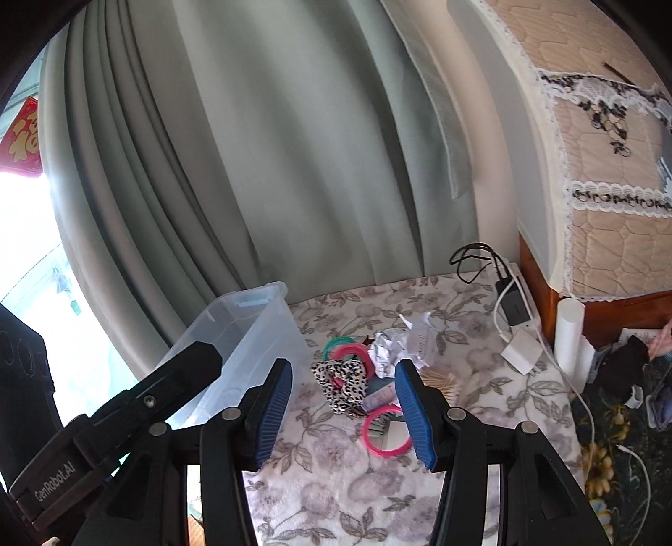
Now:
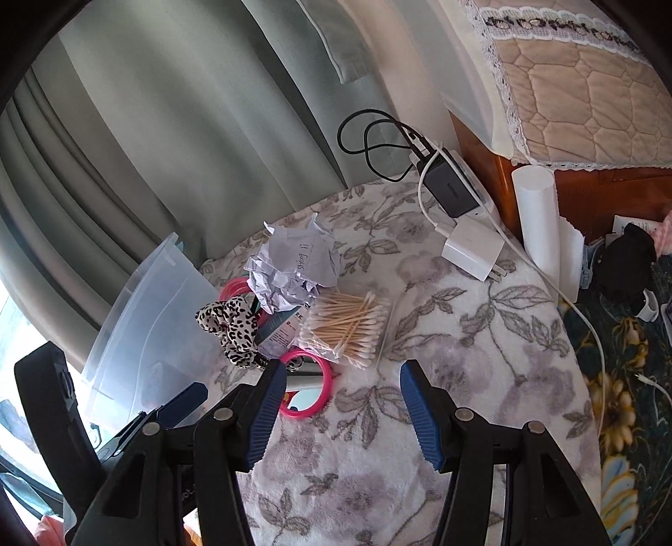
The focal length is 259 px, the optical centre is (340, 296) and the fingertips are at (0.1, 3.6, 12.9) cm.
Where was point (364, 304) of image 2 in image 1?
[447, 381]
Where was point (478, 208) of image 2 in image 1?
[529, 321]
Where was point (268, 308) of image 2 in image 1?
[381, 374]
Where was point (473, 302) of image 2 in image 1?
[516, 388]
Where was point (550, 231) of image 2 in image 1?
[573, 347]
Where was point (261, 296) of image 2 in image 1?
[380, 365]
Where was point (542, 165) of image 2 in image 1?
[578, 299]
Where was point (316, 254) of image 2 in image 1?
[429, 344]
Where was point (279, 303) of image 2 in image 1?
[390, 372]
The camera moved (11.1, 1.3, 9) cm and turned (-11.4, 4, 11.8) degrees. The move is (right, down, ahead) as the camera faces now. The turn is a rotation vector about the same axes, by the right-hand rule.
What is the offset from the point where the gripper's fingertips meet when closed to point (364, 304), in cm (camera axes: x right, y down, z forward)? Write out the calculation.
Match in image 1: (447, 381)
Lens distortion: too large to triangulate
Depth by eye: about 24.2 cm
Right of the camera = (x - centre x) * depth / focal length = (364 - 340) * 24.2 / 259 = 2.2 cm
Down from the camera = (y - centre y) * depth / focal length = (304 - 296) * 24.2 / 259 = 0.7 cm
From the fingertips = (right, down, depth) - fingertips = (2.2, 0.7, 24.2) - (0.1, 3.6, 12.9) = (2.1, -2.9, 11.3) cm
If I closed now, would that point be between the fingertips? no
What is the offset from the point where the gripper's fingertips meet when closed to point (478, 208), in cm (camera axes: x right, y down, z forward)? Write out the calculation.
Match in image 1: (529, 321)
Lens distortion: too large to triangulate
Depth by eye: about 24.0 cm
Right of the camera: about 15.0 cm
Down from the camera: about -9.5 cm
From the fingertips = (right, down, depth) - fingertips = (15.0, -9.5, 24.0) - (0.1, 3.6, 12.9) = (14.9, -13.1, 11.1) cm
If I closed now, would that point be between the fingertips? no
